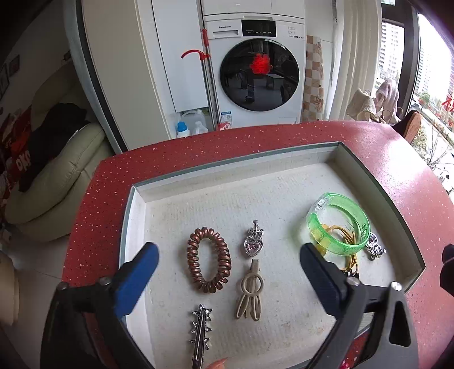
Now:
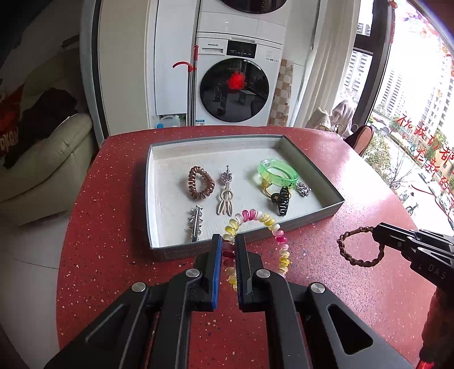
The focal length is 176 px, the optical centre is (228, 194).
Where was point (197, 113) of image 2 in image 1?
[221, 105]
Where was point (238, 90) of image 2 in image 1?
[264, 75]
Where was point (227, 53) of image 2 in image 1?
[244, 34]
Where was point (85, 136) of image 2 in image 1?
[96, 149]
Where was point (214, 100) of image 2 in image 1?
[240, 87]
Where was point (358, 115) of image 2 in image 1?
[402, 97]
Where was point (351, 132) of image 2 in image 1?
[398, 119]
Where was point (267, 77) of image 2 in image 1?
[294, 56]
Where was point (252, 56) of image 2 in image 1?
[273, 34]
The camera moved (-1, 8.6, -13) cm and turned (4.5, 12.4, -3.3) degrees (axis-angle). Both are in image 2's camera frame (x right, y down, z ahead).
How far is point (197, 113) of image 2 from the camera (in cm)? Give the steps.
Match in image 1: (221, 105)
Lens distortion: too large to triangulate
Depth ≈ 113.9 cm
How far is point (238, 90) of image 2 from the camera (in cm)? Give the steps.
Match in image 1: (264, 75)
Lens distortion: too large to triangulate
Depth ≈ 107.8 cm
